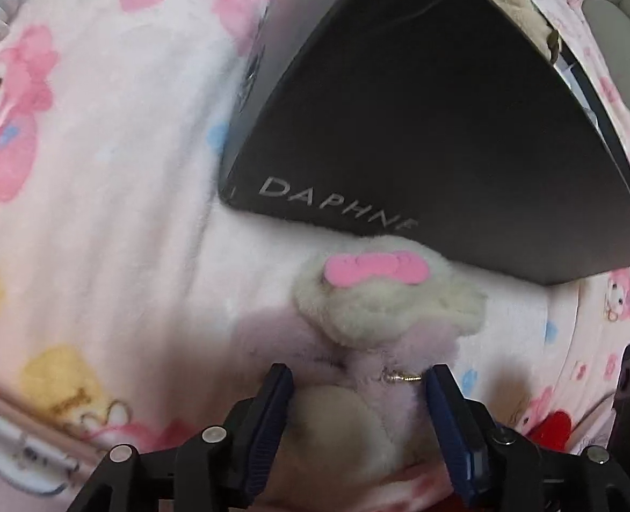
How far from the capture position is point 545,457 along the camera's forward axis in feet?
0.19

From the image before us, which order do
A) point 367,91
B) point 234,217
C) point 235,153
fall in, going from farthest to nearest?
point 234,217 > point 235,153 > point 367,91

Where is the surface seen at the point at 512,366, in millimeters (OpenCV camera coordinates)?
(149, 83, 209)

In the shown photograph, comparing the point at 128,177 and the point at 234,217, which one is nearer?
the point at 128,177

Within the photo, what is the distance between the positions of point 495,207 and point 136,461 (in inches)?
6.04

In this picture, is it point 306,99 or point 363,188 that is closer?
point 306,99

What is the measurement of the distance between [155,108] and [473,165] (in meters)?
0.12

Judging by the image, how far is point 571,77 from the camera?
24.0 centimetres

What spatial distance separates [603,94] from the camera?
1.310ft

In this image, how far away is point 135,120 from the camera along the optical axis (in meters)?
0.11

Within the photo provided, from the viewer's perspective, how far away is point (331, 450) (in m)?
0.11

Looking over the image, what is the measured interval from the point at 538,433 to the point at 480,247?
195mm

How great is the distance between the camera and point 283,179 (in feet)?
0.38

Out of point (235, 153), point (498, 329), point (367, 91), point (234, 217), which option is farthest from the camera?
point (498, 329)

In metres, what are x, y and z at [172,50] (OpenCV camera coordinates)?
(-0.069, -0.096, 0.122)

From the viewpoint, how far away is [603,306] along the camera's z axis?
9.84 inches

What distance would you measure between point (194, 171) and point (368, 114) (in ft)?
0.25

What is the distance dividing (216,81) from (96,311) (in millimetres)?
108

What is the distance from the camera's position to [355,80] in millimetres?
69

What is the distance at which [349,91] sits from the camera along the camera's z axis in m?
0.07

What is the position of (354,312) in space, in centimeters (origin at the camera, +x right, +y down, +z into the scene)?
(1.4, 2.0, 11.4)

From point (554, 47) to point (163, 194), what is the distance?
0.864 feet
